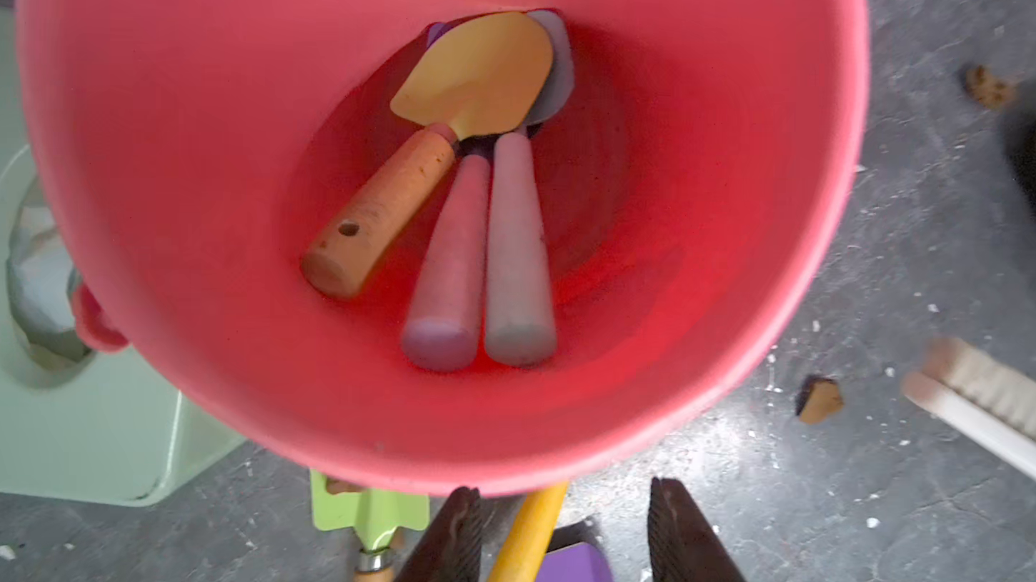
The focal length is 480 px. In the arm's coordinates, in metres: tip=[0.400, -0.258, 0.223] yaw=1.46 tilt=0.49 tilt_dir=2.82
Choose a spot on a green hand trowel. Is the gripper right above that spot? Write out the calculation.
Green hand trowel: at (374, 511)
Where the gripper would land: (556, 469)
Gap right in the picture ≈ -0.092 m
Gap up in the picture ≈ -0.094 m
Picture right, in the arm's axes = (cos(yaw), sin(yaw)) = (cos(1.46), sin(1.46)) = (0.111, 0.994)
Picture up, in the arm's axes = (-sin(yaw), cos(yaw)) = (-0.994, 0.111)
Move = gap right · picture right + gap up · picture up = -0.092 · (0.111, 0.994) + (-0.094) · (-0.994, 0.111) = (0.083, -0.102) m
New position = tip + move = (0.400, -0.258) + (0.083, -0.102) = (0.483, -0.360) m
Distance to move = √(0.083² + (-0.102)²) = 0.132 m
Lined up (within 0.02 m)? 0.132 ≥ 0.02, so no
